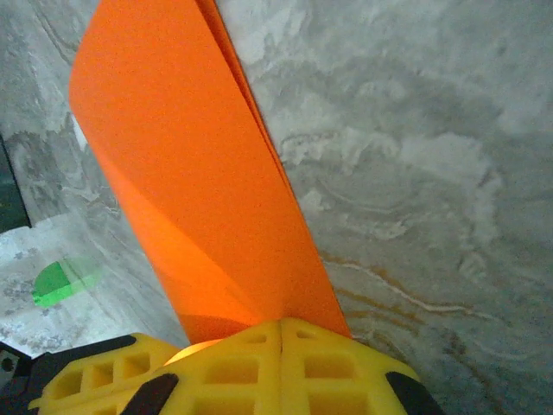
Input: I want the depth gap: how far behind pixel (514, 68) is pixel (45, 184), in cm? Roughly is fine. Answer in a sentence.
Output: Pixel (45, 184) is farther from the camera than pixel (514, 68) by 23 cm.
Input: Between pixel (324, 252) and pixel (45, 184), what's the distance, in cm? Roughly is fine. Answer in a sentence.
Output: From pixel (324, 252) to pixel (45, 184) it is 27 cm.
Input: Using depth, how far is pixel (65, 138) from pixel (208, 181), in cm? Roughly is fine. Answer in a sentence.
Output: The straight-line distance between pixel (65, 138) and pixel (208, 181) is 14 cm.
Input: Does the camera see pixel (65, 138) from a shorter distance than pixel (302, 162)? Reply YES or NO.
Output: NO
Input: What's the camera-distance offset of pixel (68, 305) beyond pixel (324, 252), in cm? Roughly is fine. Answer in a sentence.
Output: Pixel (68, 305) is farther from the camera than pixel (324, 252) by 36 cm.
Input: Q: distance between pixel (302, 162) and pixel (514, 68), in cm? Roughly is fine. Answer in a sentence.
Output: The segment joining pixel (302, 162) and pixel (514, 68) has a length of 4 cm.
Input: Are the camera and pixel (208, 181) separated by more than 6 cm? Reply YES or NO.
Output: YES
